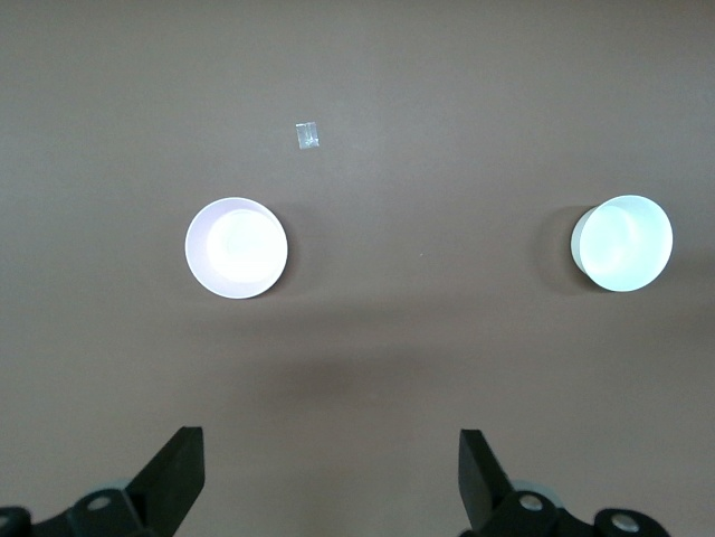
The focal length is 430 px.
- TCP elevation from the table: 40.6 cm
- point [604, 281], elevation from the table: 2.2 cm
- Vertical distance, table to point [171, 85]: 0.0 cm
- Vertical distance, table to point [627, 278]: 2.8 cm
